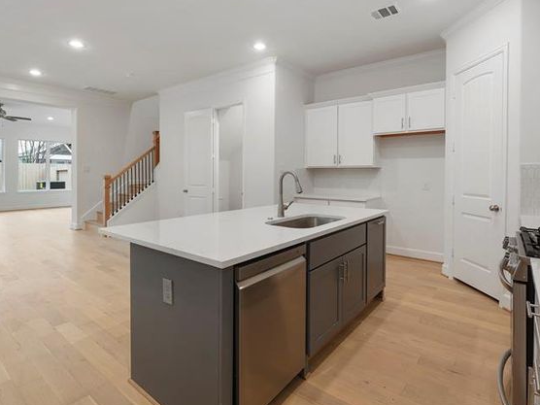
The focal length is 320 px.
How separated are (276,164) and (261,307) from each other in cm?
327

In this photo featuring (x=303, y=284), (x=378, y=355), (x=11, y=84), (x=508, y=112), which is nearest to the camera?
(x=303, y=284)

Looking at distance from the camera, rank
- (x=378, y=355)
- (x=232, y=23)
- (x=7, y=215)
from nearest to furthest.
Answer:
(x=378, y=355), (x=232, y=23), (x=7, y=215)

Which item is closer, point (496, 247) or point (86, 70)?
point (496, 247)

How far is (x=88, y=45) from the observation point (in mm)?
4033

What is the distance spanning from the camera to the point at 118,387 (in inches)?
76.1

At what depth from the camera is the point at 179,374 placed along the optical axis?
164 centimetres

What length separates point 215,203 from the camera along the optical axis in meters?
5.53

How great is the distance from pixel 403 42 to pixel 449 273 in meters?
2.90

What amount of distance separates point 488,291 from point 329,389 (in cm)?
216

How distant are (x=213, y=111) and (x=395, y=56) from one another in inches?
119

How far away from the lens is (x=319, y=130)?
5000 millimetres

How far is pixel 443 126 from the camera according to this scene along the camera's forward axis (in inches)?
152

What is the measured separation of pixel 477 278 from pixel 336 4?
3.10 meters

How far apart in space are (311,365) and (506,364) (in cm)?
127

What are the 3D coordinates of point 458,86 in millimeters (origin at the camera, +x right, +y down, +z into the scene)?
(2094, -1305, 3448)

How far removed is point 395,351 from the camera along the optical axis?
2336 millimetres

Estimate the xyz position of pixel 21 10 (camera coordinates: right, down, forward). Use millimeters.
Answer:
(-2599, -2025, 3076)

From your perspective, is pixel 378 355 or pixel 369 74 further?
pixel 369 74

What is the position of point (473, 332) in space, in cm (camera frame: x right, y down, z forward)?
(156, 98, 257)

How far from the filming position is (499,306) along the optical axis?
117 inches

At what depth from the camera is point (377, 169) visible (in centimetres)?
486

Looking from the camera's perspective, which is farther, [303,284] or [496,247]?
[496,247]
